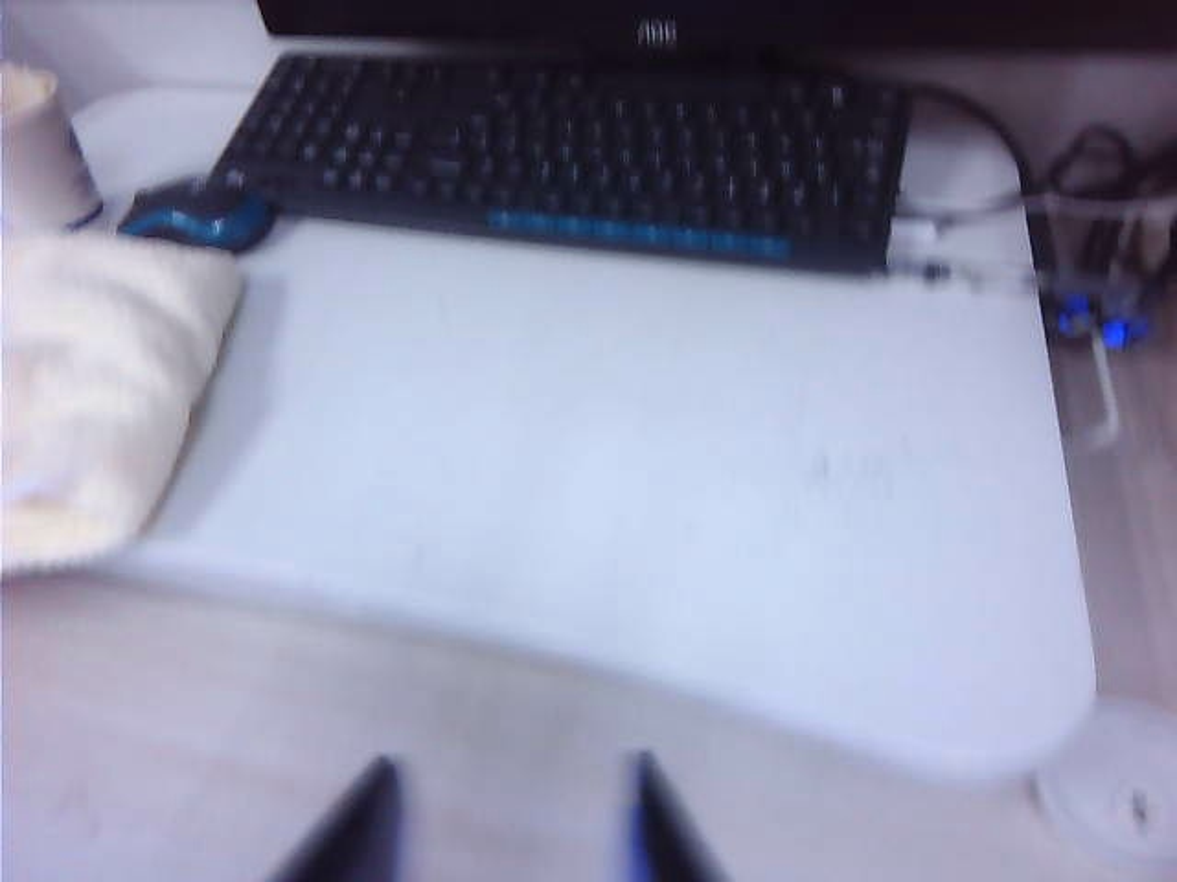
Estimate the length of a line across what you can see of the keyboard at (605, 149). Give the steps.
Real size ≈ 43.1 cm
Edge pixels: (247, 113), (899, 180)
Size in pixels = √((899 - 247)² + (180 - 113)²) = 655 px
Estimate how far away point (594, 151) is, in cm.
51.6
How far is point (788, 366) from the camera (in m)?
0.421
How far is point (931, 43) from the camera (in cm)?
44.6
